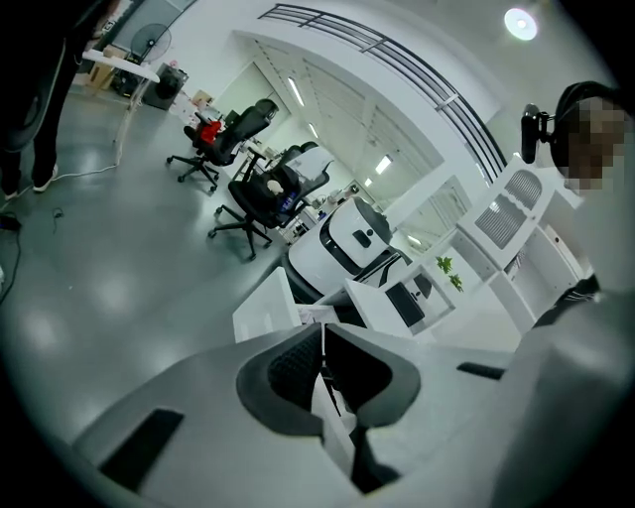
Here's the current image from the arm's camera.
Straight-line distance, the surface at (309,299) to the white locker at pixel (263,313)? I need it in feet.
3.2 feet.
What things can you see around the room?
I can see office chairs, a fan, a white desk, white cabinets, a white machine with a dark top, a railing, ceiling lights and people.
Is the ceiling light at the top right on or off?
The round ceiling light is on.
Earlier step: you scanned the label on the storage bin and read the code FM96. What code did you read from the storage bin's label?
The code I read from the label was FM96.
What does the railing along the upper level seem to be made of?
The railing seems to be made of metal.
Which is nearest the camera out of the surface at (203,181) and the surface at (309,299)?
The surface at (309,299).
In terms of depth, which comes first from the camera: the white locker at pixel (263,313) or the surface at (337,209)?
The white locker at pixel (263,313).
